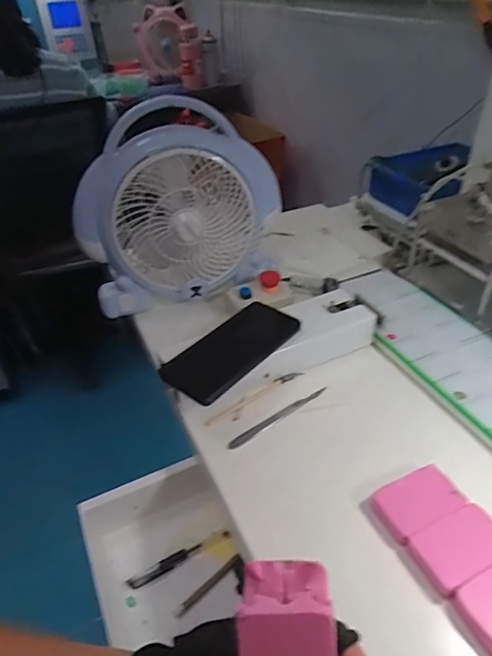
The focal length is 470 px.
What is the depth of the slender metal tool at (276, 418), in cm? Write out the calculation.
Opposite edges: (227, 448), (324, 387)
Actual size across the view: about 12.3 cm
Size in the image = sqrt((324 - 227)^2 + (448 - 387)^2) = 115 px
Distance = focal length * actual size / size in the image = 470 * 12.3 / 115 = 50.3 cm
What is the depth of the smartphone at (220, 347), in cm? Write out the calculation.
Opposite edges: (177, 391), (288, 314)
Actual size across the view: about 14.9 cm
Size in the image = sqrt((288 - 177)^2 + (391 - 314)^2) = 135 px
Distance = focal length * actual size / size in the image = 470 * 14.9 / 135 = 51.9 cm
